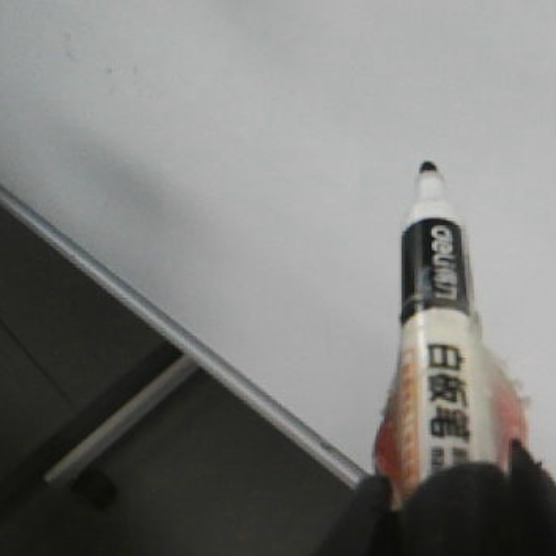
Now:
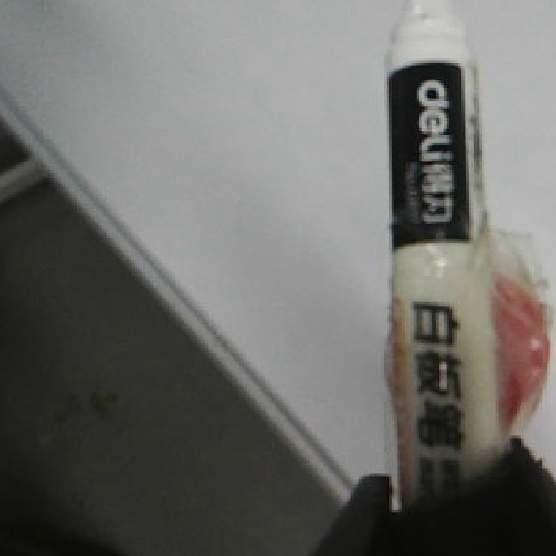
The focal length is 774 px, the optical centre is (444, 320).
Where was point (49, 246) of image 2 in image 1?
[165, 472]
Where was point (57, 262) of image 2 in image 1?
[173, 485]
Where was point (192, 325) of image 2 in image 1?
[300, 448]
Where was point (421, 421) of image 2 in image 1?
moved
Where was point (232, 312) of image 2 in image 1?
[329, 427]
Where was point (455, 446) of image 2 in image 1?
moved
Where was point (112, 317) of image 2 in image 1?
[226, 524]
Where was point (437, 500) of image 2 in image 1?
on the gripper
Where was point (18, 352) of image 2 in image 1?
out of view
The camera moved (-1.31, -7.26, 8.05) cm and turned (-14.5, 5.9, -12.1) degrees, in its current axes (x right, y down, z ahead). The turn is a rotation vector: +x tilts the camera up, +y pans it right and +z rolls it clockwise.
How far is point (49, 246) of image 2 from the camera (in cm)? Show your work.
Same point in image 1: (165, 472)
Lens distortion: small
Without the rotation = (165, 472) rotated by (14.5, -5.9, 12.1) degrees = (68, 205)
Parallax in y = 205 − 246 = -41 px
Pixels from centre = 205 − 320 = -115 px
Depth = (focal length × move down − pixels from centre × move ahead) ÷ parallax = (774 × (-7.26) − (-115) × 8.05) ÷ (-41) = (-5619.24 − (-925.75)) ÷ (-41) = -4693.49 ÷ (-41) = 114.5 cm
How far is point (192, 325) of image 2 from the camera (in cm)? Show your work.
Same point in image 1: (300, 448)
Lens distortion: small
Without the rotation = (300, 448) rotated by (14.5, -5.9, 12.1) degrees = (213, 210)
Parallax in y = 210 − 325 = -115 px
Pixels from centre = 210 − 320 = -110 px
Depth = (focal length × move down − pixels from centre × move ahead) ÷ parallax = (774 × (-7.26) − (-110) × 8.05) ÷ (-115) = (-5619.24 − (-885.5)) ÷ (-115) = -4733.74 ÷ (-115) = 41.2 cm
